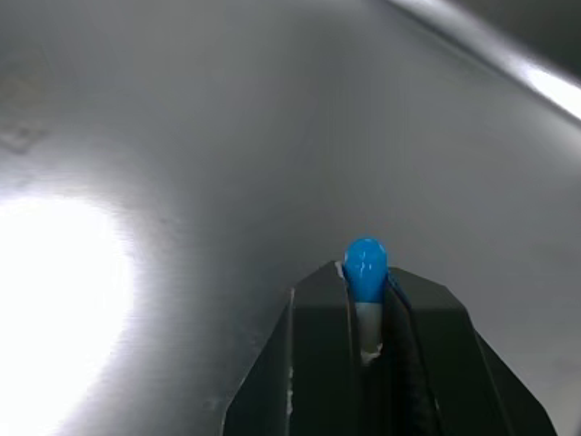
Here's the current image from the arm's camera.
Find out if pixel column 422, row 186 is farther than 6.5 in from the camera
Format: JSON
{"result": false}

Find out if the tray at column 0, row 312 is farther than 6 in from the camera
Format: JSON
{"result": false}

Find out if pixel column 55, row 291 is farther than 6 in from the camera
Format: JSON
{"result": false}

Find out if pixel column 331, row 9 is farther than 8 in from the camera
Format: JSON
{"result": false}

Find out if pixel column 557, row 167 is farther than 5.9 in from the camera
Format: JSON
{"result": false}

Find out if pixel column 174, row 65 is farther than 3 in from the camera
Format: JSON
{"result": true}

